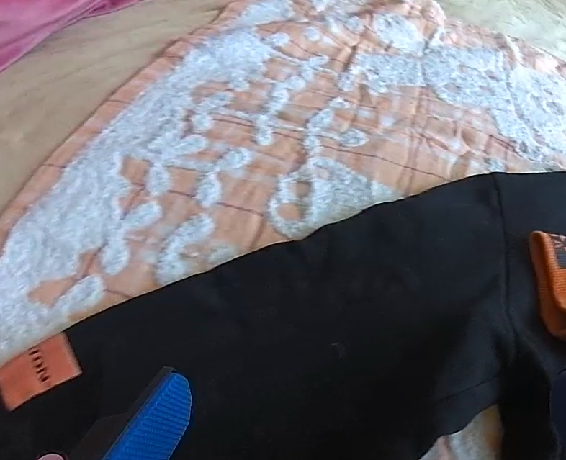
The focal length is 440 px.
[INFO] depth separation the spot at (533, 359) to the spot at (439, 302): 31 mm
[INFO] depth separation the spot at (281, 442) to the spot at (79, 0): 182 mm
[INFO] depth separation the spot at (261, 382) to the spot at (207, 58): 178 mm
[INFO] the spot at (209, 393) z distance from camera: 183 mm
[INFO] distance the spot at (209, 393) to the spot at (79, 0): 375 mm
